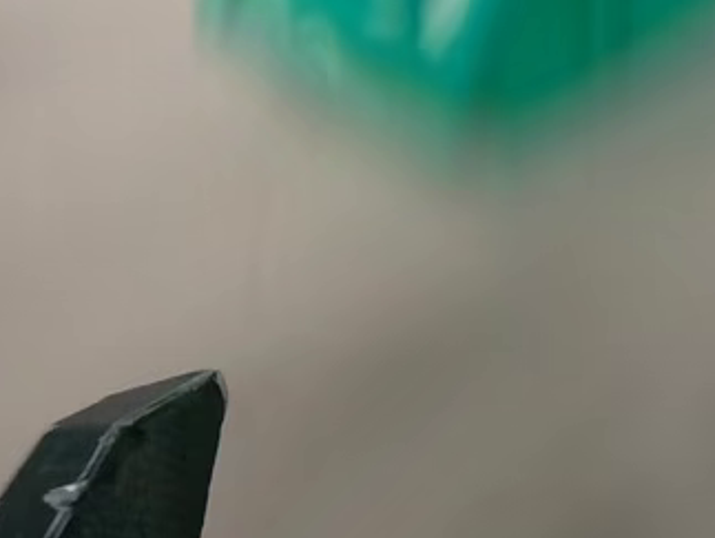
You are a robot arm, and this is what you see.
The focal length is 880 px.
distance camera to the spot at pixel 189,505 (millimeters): 90
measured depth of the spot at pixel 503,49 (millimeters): 202
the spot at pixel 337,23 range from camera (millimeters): 232
